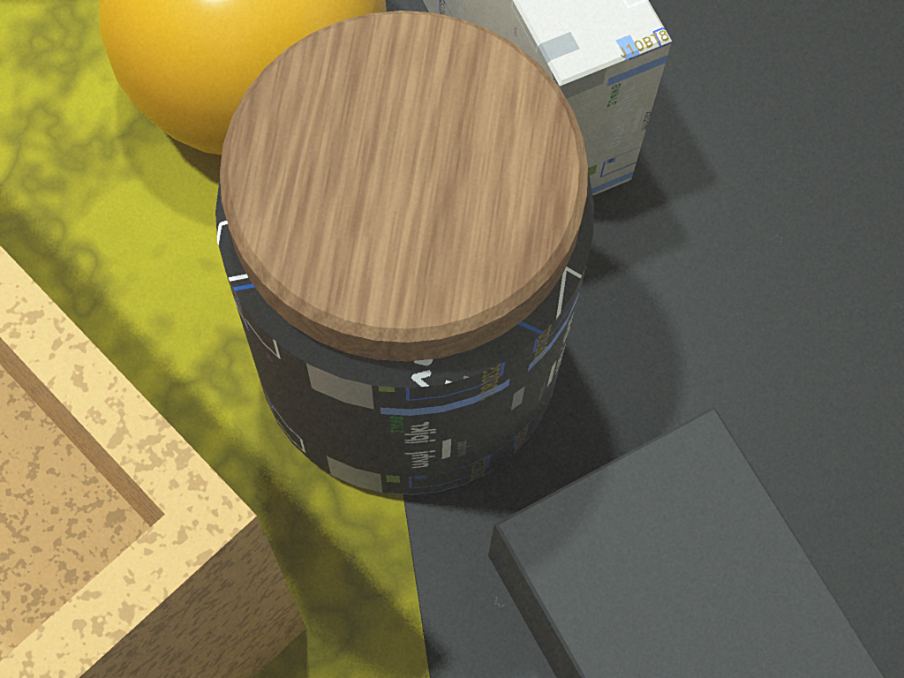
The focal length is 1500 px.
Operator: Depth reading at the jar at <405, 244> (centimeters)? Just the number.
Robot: 29.0
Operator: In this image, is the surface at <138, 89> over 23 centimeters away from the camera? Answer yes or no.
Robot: yes
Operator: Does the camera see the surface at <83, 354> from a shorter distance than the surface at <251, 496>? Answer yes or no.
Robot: yes
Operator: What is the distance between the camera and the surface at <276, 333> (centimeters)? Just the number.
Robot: 30.4
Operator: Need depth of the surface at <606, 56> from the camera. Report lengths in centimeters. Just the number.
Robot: 35.0
